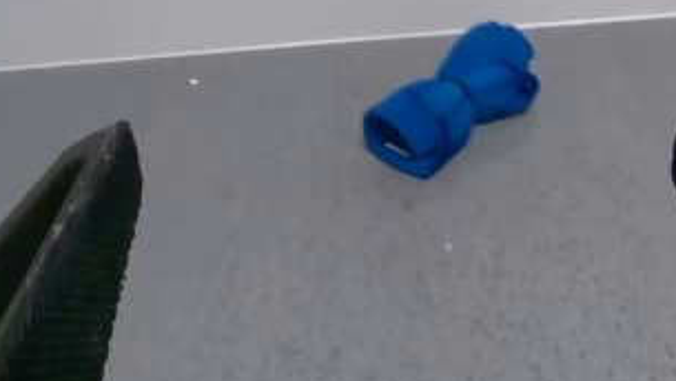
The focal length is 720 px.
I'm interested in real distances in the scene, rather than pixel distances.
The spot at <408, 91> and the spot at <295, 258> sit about 6.6 inches from each other.
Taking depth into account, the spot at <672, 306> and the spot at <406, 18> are 16.6 inches apart.
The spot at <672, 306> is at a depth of 17.2 inches.
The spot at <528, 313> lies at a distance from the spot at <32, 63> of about 25.2 inches.
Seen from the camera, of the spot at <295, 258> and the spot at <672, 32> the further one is the spot at <672, 32>.
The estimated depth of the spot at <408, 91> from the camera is 22.8 inches.
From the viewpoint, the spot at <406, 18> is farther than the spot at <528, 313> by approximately 11.7 inches.
